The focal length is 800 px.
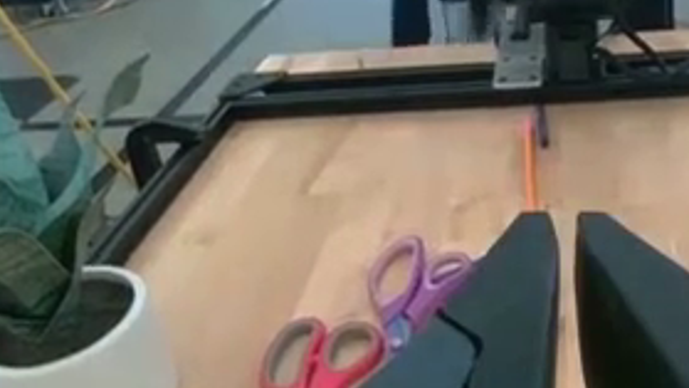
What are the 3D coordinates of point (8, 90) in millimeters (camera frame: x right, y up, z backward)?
(-1338, 435, -3511)

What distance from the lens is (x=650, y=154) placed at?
2.181ft

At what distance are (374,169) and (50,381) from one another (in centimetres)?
33.8

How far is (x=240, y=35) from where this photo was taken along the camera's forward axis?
11.846 ft

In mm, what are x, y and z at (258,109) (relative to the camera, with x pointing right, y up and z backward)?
(-87, 90, -871)

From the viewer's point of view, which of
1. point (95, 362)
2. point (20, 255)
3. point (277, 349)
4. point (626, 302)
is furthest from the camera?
point (277, 349)

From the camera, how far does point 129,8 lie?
4.21 meters

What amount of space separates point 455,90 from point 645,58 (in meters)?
0.20

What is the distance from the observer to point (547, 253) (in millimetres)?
89

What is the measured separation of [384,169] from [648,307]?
658mm

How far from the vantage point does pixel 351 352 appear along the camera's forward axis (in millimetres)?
539

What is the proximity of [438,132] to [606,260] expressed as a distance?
69.3cm

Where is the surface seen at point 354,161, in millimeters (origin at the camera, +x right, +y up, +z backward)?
(12, 31, -755)

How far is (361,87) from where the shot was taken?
87.7 centimetres

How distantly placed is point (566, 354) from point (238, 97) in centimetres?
50.6

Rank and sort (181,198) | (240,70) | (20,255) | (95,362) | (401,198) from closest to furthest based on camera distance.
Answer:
(20,255) < (95,362) < (401,198) < (181,198) < (240,70)

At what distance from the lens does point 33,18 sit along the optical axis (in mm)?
4328

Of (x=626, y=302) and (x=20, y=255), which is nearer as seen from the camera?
(x=626, y=302)

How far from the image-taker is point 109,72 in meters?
3.48

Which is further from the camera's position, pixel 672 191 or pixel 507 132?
pixel 507 132

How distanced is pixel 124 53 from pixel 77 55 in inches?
8.70

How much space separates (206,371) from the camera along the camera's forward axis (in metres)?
0.55

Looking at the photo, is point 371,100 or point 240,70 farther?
point 240,70
